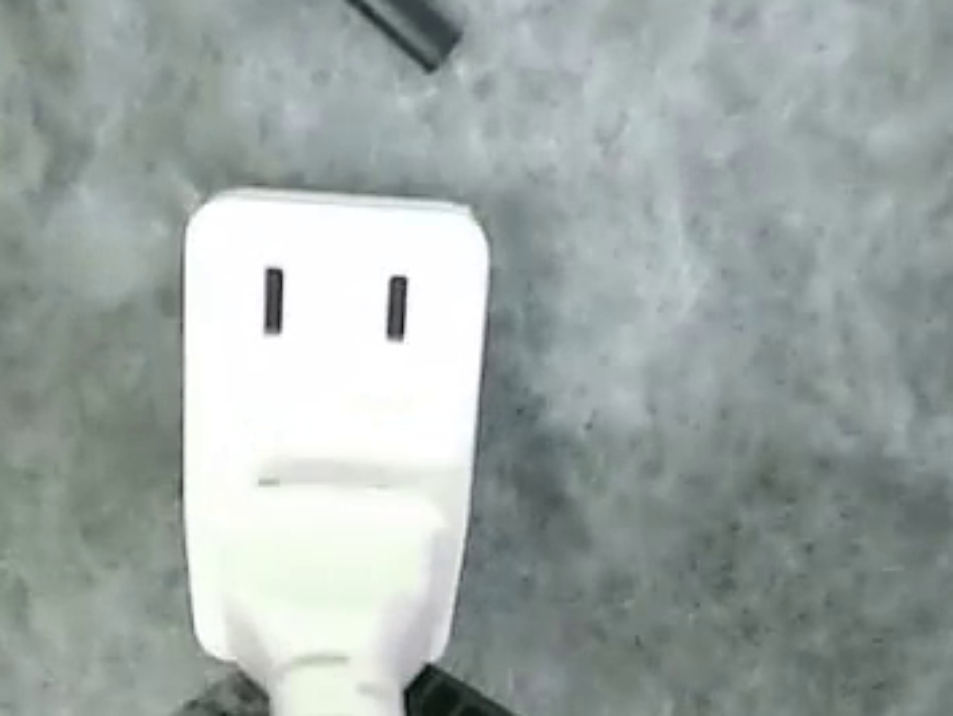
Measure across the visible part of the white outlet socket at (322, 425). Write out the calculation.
True span ≈ 2.8 cm
Edges: (187, 425), (475, 425)
Apparent span = 475 − 187 = 288 px
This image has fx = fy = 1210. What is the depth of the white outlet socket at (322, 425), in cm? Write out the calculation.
Depth = focal length × true span ÷ apparent span = 1210 × 2.8 ÷ 288 = 11.8 cm
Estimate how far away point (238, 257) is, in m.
0.117
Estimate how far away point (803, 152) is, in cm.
13.8
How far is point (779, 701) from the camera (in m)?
0.152
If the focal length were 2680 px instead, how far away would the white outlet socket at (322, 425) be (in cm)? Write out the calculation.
Depth = focal length × true span ÷ apparent span = 2680 × 2.8 ÷ 288 = 26.1 cm
